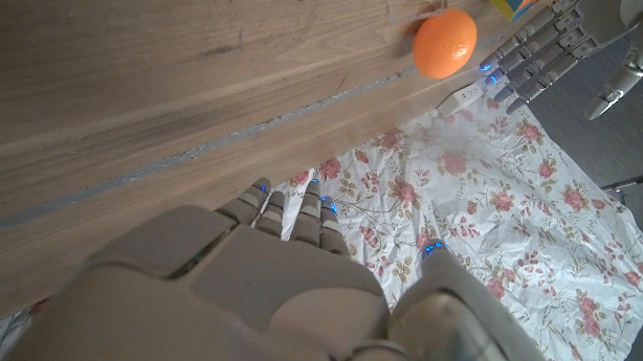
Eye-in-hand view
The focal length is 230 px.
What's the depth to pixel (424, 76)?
Maybe 0.501 m.

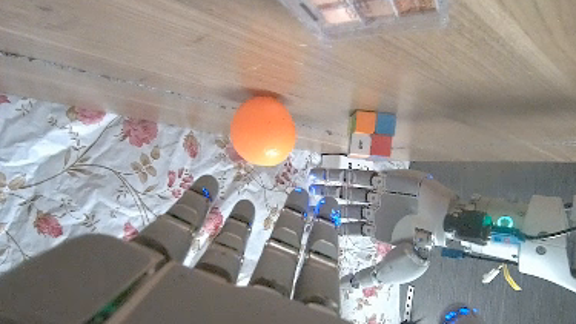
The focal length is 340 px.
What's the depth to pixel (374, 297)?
Maybe 1.052 m.

